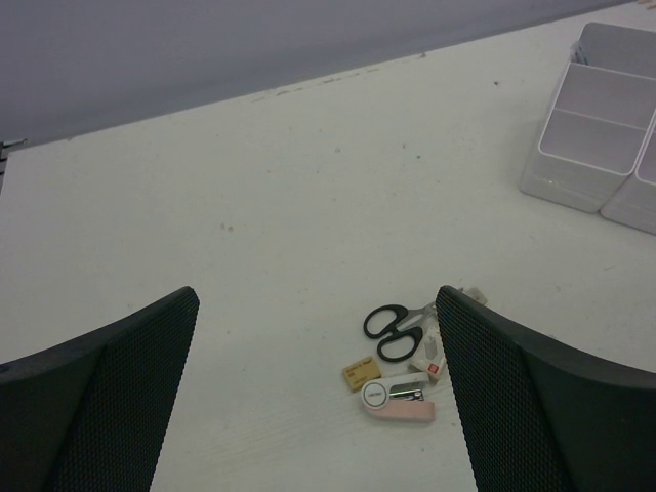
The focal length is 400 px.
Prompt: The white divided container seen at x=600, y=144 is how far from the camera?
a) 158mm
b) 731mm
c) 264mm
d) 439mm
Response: d

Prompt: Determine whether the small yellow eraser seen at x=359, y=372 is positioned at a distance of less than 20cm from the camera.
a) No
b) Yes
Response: a

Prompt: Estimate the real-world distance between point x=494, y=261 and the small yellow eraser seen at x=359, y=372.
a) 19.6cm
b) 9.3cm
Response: a

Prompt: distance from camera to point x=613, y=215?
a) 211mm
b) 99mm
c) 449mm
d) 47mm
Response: c

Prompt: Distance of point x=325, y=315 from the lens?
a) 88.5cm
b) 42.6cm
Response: b

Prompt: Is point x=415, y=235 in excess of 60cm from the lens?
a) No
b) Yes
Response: a

